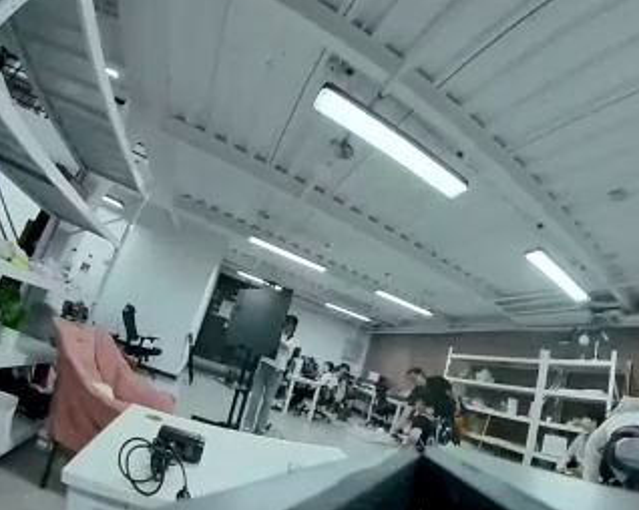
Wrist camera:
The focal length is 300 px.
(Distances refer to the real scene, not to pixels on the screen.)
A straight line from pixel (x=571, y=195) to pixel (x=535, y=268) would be 1.48 meters long.
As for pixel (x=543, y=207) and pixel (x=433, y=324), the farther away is pixel (x=433, y=324).
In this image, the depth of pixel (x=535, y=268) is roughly 3.09 meters.
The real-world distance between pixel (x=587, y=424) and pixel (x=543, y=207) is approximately 2.77 meters.
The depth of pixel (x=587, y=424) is 2.24 meters.
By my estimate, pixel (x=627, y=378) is 2.17 meters from the camera.
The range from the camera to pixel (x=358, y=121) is 1.85 meters.
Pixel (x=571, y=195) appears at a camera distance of 1.93 meters.
